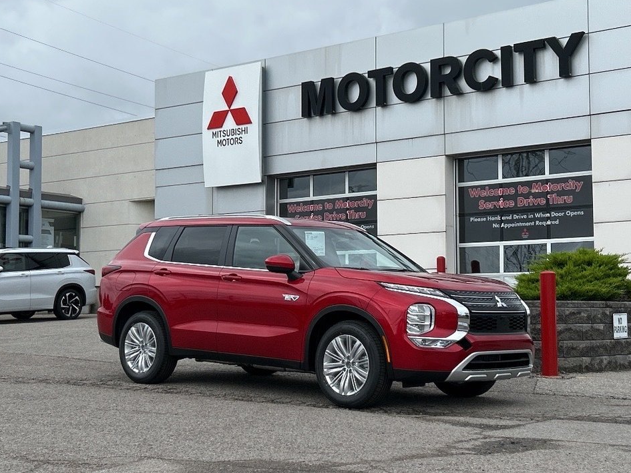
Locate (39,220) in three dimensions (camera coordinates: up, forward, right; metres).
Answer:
(0.53, 31.45, -9.12)

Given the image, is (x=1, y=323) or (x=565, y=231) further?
(x=1, y=323)

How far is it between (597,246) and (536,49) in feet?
13.0

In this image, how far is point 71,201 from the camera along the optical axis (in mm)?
35163

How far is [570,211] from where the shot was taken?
18.0m

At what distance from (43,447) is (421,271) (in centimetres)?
435

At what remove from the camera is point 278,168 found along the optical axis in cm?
2205

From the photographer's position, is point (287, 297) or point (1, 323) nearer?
point (287, 297)

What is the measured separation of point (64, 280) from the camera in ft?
75.6

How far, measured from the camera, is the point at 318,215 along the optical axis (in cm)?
2173

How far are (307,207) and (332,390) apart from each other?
43.6ft

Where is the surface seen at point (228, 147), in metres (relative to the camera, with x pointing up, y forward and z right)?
(2.11, 22.65, -2.08)

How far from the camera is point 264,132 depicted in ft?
73.4

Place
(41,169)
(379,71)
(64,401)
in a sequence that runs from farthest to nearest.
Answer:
(41,169) > (379,71) > (64,401)

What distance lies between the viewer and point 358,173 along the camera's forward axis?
21213 mm

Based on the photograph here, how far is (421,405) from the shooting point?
9.21 metres

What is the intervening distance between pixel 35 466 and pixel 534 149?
14284 mm

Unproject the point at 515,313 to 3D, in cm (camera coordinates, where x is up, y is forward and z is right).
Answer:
(-73, 907, 189)

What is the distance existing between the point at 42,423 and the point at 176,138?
16.6 meters

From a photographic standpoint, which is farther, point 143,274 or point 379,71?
point 379,71

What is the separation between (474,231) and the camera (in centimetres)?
1936

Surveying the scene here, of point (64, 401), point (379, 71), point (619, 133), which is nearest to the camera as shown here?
point (64, 401)

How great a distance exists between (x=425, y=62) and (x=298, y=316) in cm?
1169
